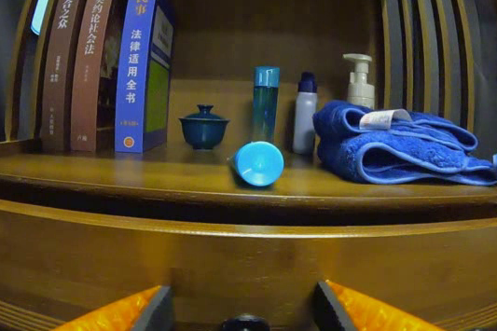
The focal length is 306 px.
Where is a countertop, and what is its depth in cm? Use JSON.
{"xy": [161, 179], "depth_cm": 21.8}
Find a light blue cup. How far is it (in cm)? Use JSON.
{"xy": [258, 163], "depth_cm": 21.8}
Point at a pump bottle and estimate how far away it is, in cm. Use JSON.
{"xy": [357, 81], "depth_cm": 43.6}
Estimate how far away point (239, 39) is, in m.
0.498
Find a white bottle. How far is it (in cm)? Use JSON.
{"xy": [305, 115], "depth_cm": 43.3}
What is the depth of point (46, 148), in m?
0.332
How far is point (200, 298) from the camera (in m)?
0.141
